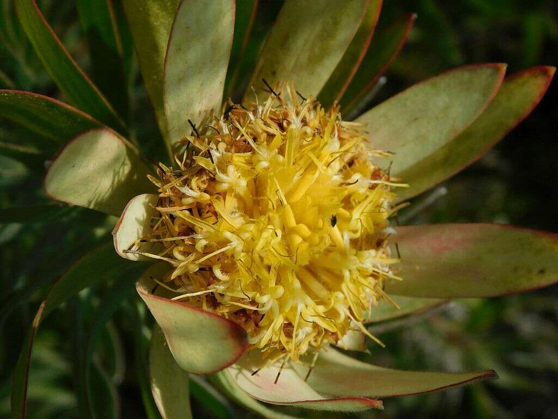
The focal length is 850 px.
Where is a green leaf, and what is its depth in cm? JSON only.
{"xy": [378, 378], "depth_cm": 10.2}
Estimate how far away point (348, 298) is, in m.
0.102
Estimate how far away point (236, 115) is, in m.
0.103
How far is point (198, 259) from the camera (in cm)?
9.6
